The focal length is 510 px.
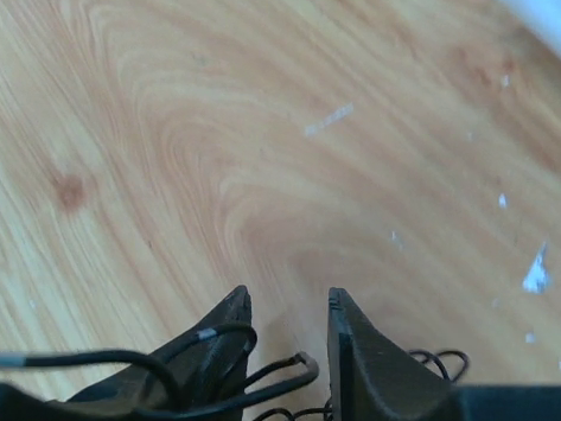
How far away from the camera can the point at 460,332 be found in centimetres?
15.8

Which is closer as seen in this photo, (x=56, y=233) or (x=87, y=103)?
(x=56, y=233)

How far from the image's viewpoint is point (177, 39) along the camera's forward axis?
9.00 inches

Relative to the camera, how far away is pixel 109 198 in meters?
0.200

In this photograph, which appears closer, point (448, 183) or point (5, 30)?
point (448, 183)

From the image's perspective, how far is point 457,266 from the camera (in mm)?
167

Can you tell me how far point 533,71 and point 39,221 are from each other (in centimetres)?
19.9

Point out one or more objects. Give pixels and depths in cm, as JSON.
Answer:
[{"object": "wooden table", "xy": [169, 108], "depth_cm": 21.4}]

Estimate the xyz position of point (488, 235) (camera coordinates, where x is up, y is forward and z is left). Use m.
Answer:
(-0.008, 0.169, -0.071)

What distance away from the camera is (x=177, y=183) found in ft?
0.650

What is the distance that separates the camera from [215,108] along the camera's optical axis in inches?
8.26

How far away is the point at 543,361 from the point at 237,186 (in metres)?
0.120

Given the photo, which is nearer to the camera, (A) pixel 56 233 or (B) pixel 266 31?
(A) pixel 56 233

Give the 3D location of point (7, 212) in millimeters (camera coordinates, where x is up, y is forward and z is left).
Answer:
(-1, 205, 106)

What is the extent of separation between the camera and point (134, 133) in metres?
0.211

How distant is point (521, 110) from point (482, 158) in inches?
1.01

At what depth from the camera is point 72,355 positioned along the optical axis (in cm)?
17.3

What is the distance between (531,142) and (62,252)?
0.582 feet
